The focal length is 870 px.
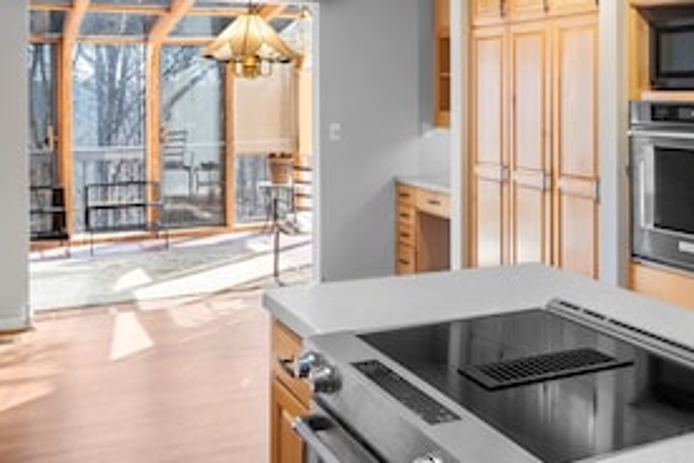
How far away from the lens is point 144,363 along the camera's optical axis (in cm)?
478

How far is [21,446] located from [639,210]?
109 inches

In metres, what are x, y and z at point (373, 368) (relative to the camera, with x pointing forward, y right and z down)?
(1.69, 0.05, 0.25)

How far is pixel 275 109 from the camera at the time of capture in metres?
9.48

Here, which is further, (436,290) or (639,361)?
(436,290)

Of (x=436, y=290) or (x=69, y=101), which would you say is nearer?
(x=436, y=290)

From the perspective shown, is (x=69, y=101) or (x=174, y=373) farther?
(x=69, y=101)

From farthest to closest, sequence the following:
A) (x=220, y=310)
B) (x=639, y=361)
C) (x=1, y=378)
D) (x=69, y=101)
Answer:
(x=69, y=101) > (x=220, y=310) > (x=1, y=378) > (x=639, y=361)

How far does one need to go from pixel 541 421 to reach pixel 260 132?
821 cm

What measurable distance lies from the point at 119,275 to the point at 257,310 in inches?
68.8

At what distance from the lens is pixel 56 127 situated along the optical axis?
853 cm

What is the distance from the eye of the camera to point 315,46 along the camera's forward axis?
6005 mm

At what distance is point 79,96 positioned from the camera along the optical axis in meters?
8.69

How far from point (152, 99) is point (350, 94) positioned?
3.46 m

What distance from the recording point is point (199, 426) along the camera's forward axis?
12.8ft

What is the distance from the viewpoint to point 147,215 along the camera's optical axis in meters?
9.05

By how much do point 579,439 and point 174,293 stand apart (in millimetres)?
5312

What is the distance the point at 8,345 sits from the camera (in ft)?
16.8

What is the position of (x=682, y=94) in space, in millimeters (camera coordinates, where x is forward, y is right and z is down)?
(3585, 1439, -585)

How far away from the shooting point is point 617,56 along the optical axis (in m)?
3.83

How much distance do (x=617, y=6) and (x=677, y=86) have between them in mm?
492

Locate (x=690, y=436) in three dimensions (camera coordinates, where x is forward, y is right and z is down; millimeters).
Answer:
(1321, 516, 303)

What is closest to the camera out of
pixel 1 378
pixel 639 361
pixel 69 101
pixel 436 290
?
pixel 639 361
